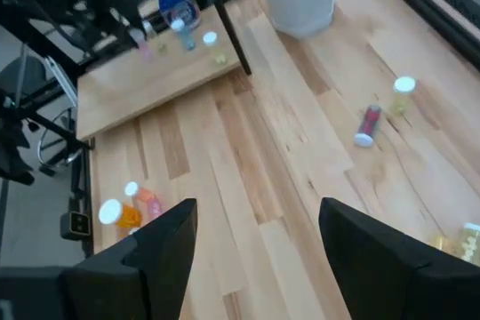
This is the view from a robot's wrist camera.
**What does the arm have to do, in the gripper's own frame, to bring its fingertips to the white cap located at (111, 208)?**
You'd move 217 mm left, 191 mm down and 335 mm forward.

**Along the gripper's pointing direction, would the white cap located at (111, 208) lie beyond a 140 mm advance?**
yep

